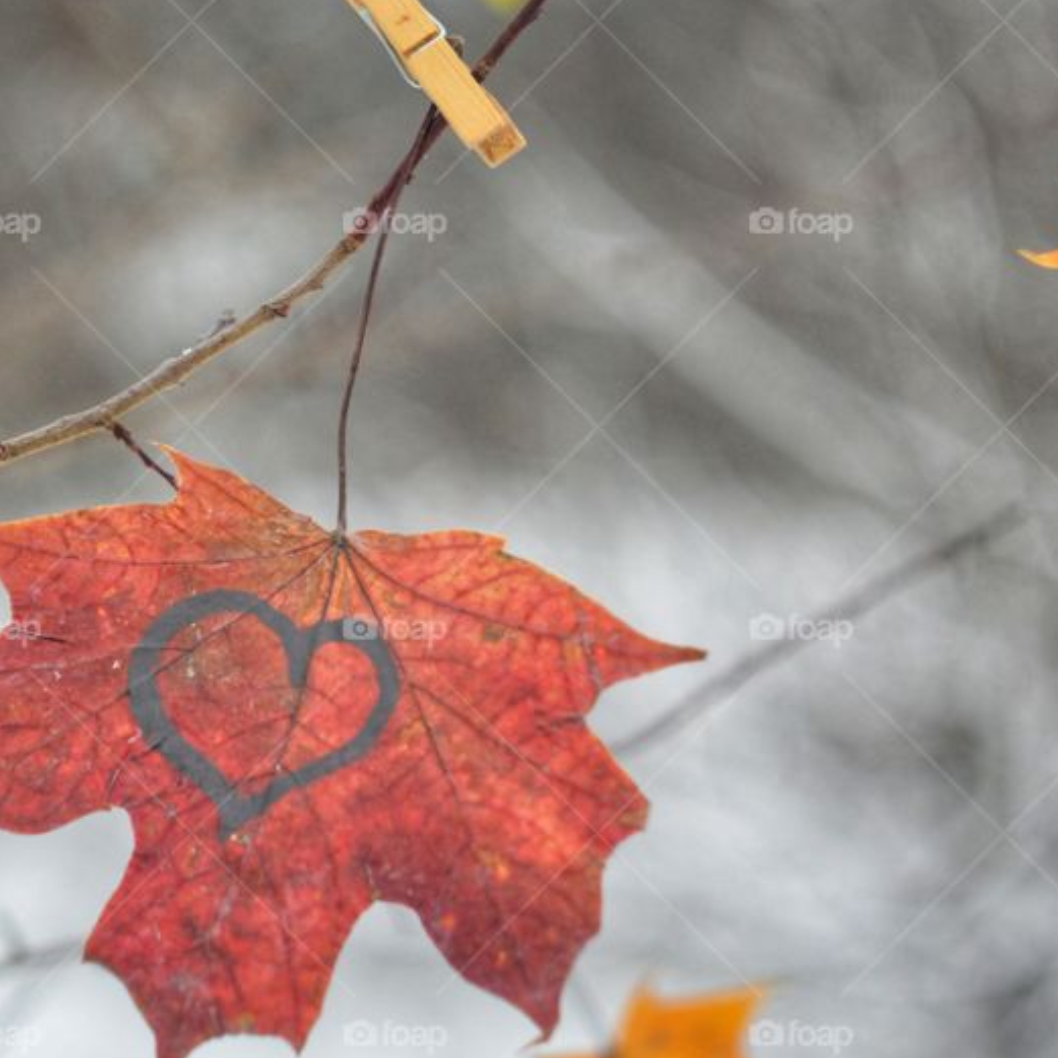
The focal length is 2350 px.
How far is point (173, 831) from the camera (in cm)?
52.5
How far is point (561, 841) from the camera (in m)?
0.521
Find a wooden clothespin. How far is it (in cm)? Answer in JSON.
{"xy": [403, 25], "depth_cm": 45.7}
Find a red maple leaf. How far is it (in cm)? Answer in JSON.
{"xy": [293, 748], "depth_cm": 52.8}
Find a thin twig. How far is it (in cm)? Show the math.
Pixel: (825, 618)
Edges: (616, 748), (1016, 508)
Size in pixels = √((1016 - 616)² + (748 - 508)²) = 466 px
Actual size ≈ 13.9 cm
Depth = focal length · actual size / size in pixels = 2350 · 13.9 / 466 = 70.1 cm
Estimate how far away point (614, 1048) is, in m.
0.846
